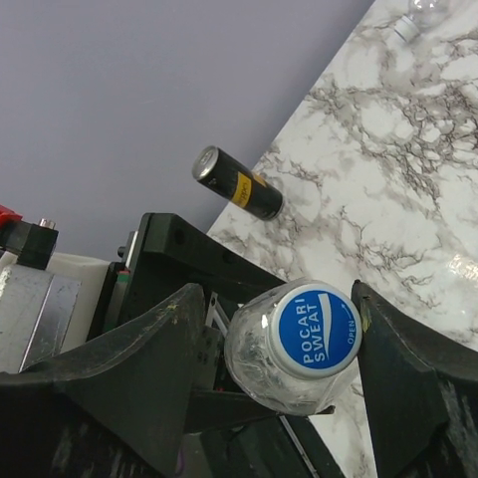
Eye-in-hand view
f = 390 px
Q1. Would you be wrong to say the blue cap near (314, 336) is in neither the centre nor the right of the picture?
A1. Yes

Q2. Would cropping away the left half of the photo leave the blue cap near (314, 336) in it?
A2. Yes

